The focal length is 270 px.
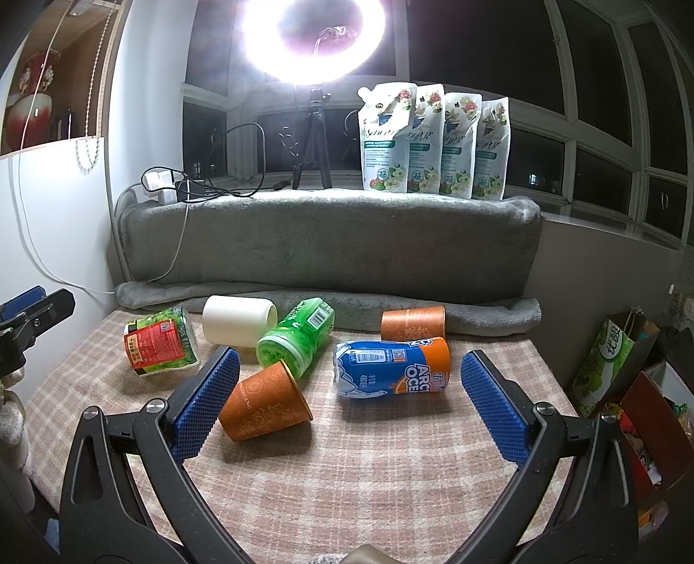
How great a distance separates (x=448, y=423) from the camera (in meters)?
0.243

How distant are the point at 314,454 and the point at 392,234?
1.009 feet

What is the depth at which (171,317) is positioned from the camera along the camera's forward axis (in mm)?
282

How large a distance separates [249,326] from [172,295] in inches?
8.84

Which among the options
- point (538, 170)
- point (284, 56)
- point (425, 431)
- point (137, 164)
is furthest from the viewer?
point (538, 170)

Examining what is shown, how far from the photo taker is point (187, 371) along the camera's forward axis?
303 millimetres

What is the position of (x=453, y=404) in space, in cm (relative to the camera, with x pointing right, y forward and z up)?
(12.2, 26.7, -15.1)

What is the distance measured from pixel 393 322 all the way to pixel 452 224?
170mm

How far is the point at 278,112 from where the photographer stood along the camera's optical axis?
1.001 metres

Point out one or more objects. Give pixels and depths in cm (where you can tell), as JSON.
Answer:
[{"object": "orange paper cup", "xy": [264, 401], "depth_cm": 21.4}, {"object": "checked cloth", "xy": [348, 455], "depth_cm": 21.4}, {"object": "green cup", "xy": [297, 335], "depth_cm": 30.2}, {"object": "white cup", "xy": [238, 322], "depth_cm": 33.2}, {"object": "grey blanket-covered ledge", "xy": [330, 243], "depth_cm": 40.7}, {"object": "ring light", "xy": [312, 35]}]

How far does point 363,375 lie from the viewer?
0.836ft

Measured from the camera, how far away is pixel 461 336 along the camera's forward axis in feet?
1.255

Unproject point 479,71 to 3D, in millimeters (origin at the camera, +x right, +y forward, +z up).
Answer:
(583, 827, 902)

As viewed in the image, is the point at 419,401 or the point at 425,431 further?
the point at 419,401

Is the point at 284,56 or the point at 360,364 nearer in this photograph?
the point at 360,364

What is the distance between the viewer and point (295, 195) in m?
0.402

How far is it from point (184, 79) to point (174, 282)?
0.662 m

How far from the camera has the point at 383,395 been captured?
287 millimetres
